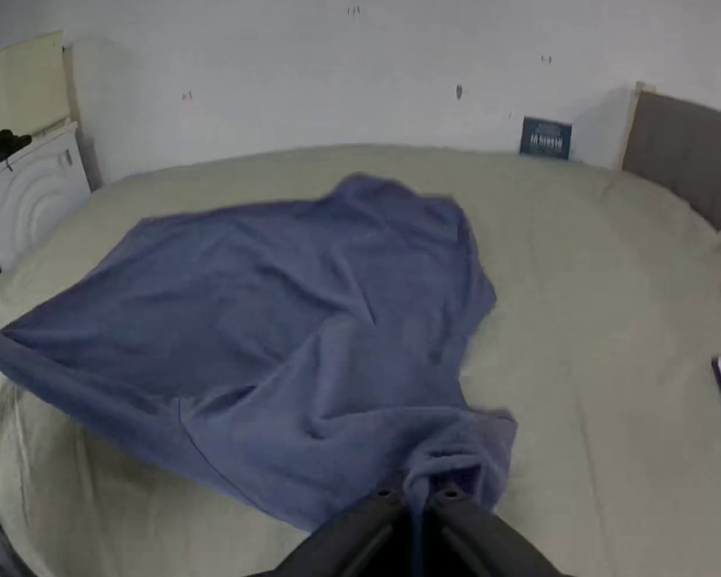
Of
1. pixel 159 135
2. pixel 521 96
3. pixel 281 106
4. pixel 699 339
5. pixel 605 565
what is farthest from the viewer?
pixel 159 135

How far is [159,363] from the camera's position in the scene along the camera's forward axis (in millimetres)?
245

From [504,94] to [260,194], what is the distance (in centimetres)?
81.8

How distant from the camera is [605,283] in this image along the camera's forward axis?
324 millimetres

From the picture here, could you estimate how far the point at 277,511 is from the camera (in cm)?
15.6

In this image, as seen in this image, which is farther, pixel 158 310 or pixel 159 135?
pixel 159 135

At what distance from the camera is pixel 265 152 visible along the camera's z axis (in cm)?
113.2

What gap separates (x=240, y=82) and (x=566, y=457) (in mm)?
1322

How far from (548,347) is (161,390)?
0.332m

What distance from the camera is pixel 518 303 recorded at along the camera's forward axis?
31.4 cm

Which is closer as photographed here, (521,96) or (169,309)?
(169,309)

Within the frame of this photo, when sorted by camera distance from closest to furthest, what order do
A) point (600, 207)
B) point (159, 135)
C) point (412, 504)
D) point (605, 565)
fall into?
point (412, 504)
point (605, 565)
point (600, 207)
point (159, 135)

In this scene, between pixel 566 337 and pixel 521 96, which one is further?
pixel 521 96

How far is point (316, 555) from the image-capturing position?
5.7cm

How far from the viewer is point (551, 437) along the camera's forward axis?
0.194 m

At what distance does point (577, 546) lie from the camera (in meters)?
0.128

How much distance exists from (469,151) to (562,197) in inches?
18.22

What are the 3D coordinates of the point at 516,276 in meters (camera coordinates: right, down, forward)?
(0.179, -0.018, 0.351)

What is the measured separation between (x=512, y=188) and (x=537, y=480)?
1.851ft

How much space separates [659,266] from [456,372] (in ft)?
1.255

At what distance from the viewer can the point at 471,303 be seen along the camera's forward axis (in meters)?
0.286

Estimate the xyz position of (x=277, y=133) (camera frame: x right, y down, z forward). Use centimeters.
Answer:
(-30.9, -55.3, 109.5)

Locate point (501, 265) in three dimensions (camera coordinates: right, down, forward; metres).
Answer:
(0.167, -0.030, 0.371)
